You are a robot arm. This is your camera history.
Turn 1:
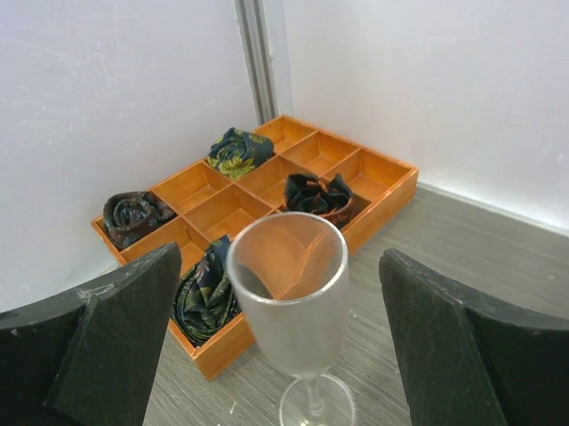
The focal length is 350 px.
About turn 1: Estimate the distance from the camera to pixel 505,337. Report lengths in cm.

Approximately 6.7 centimetres.

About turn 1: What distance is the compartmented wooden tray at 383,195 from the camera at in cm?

Approximately 41.7 centimetres.

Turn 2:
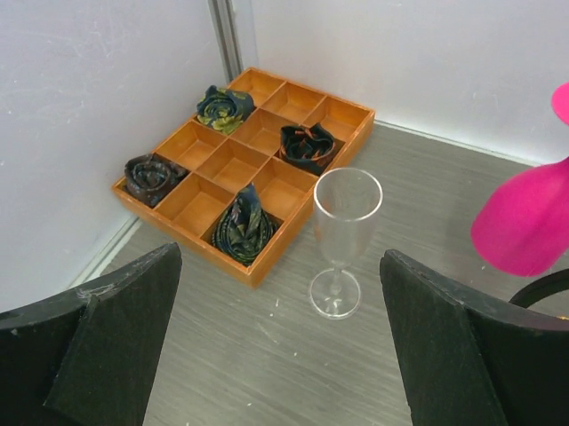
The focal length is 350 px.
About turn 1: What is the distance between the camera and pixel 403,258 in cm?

Approximately 12.8 centimetres.

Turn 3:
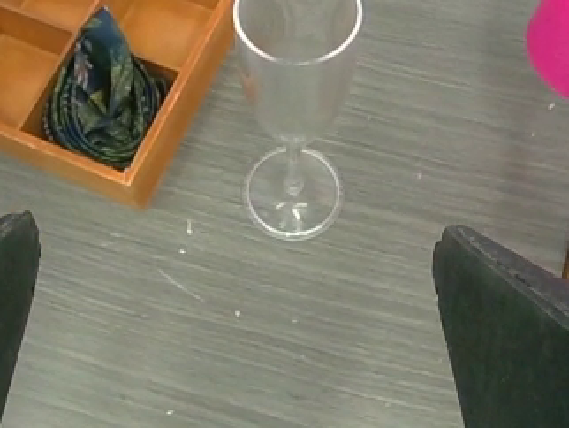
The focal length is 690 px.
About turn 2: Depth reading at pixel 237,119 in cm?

Approximately 55.0 centimetres.

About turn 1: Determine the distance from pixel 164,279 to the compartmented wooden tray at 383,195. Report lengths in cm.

Approximately 33.3 centimetres.

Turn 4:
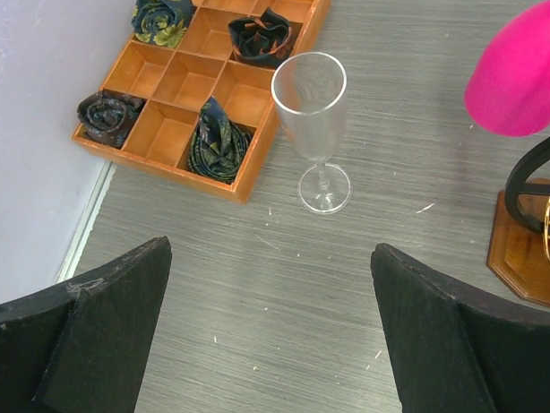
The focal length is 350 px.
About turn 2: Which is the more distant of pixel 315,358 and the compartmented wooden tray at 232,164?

The compartmented wooden tray at 232,164.

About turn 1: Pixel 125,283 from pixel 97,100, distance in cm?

Approximately 39.8 centimetres.

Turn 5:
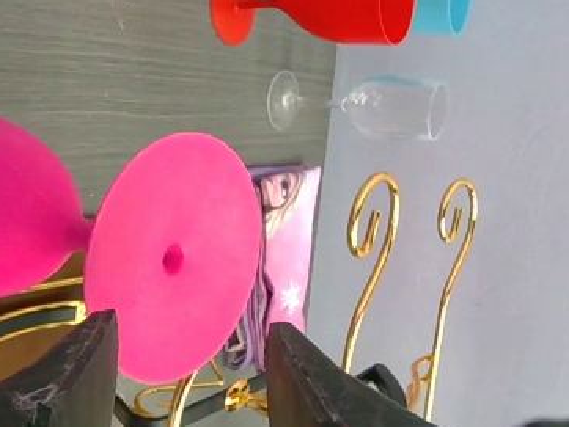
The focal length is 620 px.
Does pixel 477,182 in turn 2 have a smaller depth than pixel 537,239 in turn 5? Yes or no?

Yes.

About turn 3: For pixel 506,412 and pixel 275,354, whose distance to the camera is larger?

Pixel 275,354.

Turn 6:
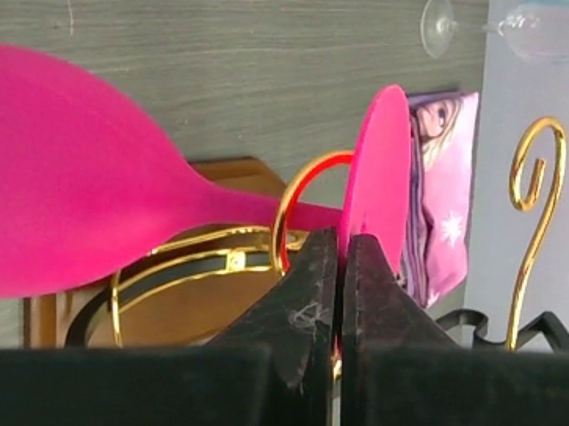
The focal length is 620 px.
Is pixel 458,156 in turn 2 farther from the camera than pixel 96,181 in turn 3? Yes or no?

Yes.

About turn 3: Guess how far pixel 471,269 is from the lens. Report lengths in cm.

Approximately 13.1 centimetres.

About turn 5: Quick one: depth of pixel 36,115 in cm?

Approximately 42.9 centimetres.

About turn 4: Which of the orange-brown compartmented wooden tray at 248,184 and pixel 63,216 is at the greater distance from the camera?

Pixel 63,216.

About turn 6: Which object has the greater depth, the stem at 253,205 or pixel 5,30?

Pixel 5,30.

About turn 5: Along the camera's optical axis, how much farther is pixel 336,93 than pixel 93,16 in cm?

Approximately 43.5 centimetres.

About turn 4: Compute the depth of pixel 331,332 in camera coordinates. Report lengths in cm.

Approximately 38.8 centimetres.

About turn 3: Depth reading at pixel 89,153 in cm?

Approximately 43.9 centimetres.

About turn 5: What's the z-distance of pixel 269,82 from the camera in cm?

Approximately 69.8 centimetres.

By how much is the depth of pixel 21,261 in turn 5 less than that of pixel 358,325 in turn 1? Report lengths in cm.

14.0 centimetres.

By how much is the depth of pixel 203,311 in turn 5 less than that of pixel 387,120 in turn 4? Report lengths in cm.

26.5 centimetres.

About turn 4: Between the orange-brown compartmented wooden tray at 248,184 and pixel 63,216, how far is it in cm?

Approximately 29.4 centimetres.

